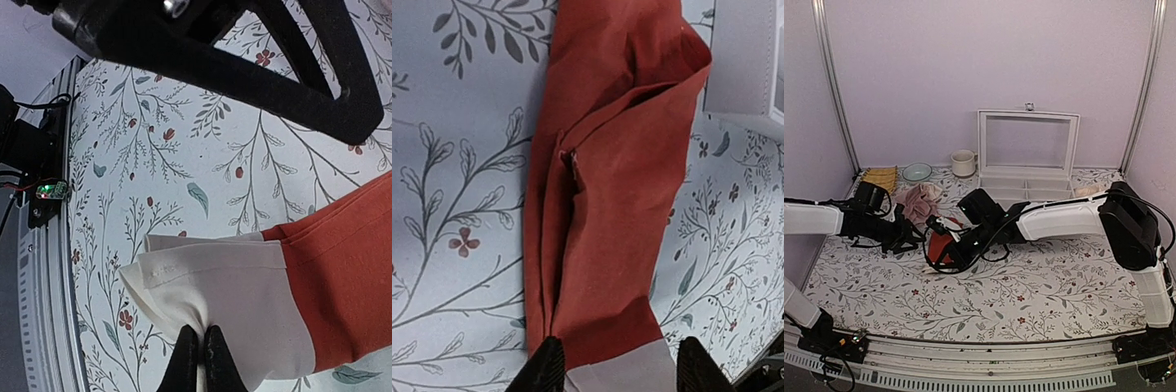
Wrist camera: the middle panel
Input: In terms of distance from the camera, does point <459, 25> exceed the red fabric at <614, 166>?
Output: no
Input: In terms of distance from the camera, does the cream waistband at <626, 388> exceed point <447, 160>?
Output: yes
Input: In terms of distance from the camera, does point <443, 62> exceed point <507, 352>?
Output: no
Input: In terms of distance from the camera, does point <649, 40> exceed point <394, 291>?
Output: yes
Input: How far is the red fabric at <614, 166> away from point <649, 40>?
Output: ~6.5 cm
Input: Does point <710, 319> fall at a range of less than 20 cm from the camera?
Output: no
